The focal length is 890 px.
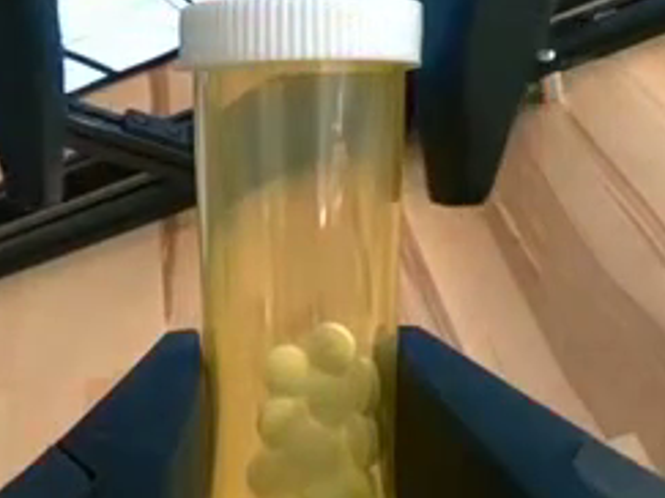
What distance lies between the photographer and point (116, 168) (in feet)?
1.72

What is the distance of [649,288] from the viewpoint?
1.252 ft

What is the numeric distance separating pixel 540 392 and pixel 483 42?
0.936 feet

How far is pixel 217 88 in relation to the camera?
0.09m

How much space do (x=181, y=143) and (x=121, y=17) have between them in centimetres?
28.8

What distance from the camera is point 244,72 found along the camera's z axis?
0.09 meters

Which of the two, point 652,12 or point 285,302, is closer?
point 285,302

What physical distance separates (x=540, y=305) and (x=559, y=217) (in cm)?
5.4

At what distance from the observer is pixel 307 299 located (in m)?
0.10

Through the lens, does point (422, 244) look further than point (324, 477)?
Yes

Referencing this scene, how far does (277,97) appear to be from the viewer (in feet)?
0.30

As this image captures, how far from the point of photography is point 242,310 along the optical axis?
0.320ft

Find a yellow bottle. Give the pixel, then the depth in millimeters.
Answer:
[305, 283], 96 millimeters

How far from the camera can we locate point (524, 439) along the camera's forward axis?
0.08 meters

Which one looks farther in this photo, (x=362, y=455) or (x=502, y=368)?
(x=502, y=368)

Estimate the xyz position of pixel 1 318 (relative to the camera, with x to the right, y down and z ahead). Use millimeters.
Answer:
(-188, 40, 485)

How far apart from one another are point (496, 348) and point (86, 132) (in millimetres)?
239

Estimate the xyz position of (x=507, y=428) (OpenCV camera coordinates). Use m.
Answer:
(0.015, 0.016, 0.081)
